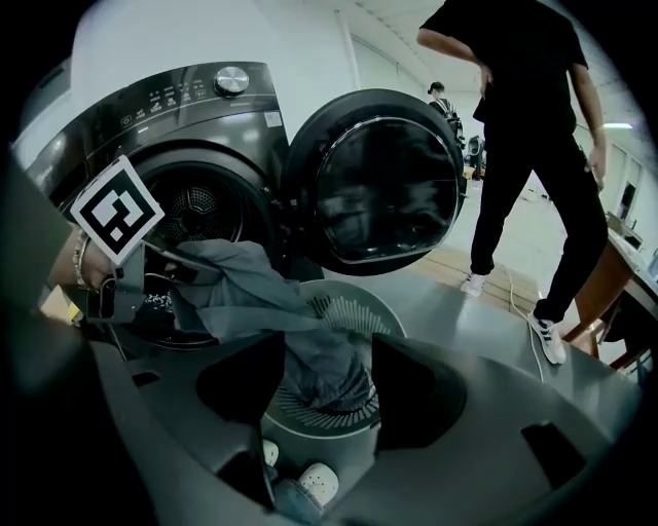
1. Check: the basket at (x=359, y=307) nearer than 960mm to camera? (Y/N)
Y.
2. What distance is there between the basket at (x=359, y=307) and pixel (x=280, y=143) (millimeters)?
456mm or so.
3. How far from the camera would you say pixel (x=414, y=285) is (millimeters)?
It's about 686mm away.
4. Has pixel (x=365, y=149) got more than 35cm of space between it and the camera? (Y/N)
N.
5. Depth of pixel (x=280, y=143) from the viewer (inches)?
Roughly 11.5in.
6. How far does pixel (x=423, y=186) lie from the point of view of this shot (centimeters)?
The camera is 28.4cm from pixel (x=423, y=186).
